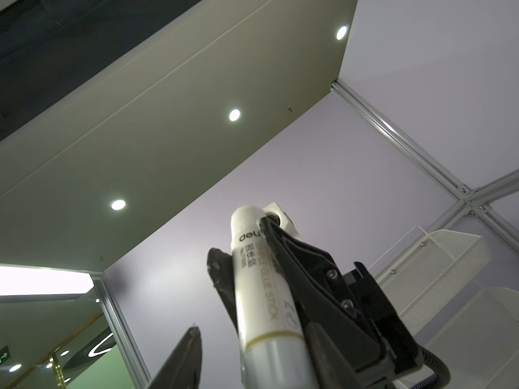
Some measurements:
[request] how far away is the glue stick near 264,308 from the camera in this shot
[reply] Depth: 87mm.
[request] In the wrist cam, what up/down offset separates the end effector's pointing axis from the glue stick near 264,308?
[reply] Offset is 16mm up.
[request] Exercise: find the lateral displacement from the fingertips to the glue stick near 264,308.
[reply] 4mm right, more or less.
